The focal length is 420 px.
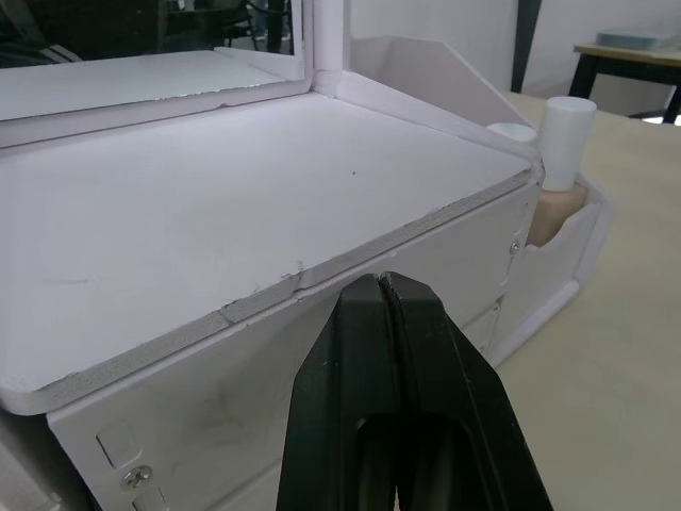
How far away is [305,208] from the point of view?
0.11 m

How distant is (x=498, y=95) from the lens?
258mm

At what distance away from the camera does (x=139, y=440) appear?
0.08 metres

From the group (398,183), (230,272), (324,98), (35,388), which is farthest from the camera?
(324,98)

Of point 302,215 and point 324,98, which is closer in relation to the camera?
point 302,215

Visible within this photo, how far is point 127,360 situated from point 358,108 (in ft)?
0.53

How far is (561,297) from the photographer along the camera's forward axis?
244 mm

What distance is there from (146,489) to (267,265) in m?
0.05

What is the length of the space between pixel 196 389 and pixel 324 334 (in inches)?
1.03

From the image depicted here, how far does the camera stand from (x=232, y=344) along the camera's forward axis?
82 mm

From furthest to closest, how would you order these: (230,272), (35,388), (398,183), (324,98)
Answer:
(324,98), (398,183), (230,272), (35,388)

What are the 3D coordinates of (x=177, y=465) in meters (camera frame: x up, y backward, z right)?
(-0.046, -0.088, -0.034)

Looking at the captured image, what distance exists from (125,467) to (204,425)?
1.6 centimetres

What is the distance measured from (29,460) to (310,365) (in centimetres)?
5.3

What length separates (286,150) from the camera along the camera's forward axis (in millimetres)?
153

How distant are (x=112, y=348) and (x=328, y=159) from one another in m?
0.10

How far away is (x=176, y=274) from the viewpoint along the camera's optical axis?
0.286 feet

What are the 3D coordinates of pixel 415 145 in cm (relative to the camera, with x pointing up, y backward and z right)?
(3.9, -15.7, 2.9)

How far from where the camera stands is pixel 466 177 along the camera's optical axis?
5.22 inches

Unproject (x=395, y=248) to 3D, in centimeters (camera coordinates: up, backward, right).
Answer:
(0.0, -10.6, 1.5)

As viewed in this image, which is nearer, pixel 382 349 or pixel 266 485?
pixel 382 349

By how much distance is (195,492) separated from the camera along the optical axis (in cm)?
9.5

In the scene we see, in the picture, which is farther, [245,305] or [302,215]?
[302,215]
